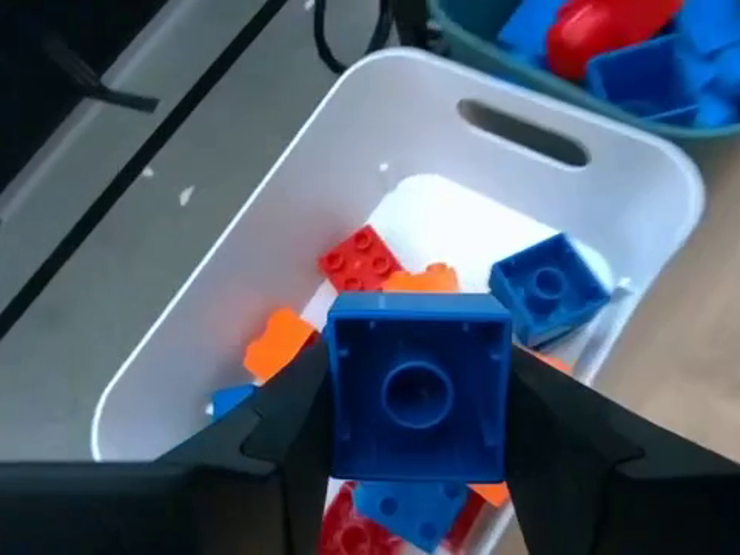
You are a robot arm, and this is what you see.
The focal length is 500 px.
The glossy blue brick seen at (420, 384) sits 0.1 meters from the camera.
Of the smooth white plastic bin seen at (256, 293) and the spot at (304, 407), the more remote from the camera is the smooth white plastic bin seen at (256, 293).
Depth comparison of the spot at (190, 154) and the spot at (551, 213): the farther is the spot at (190, 154).
